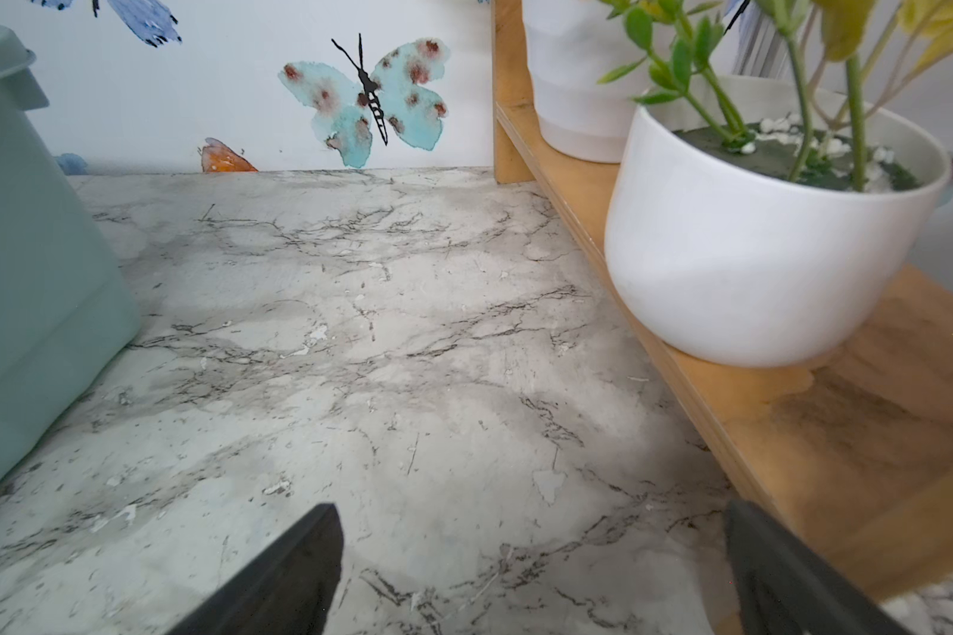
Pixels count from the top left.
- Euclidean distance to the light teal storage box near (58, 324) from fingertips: 9.9in
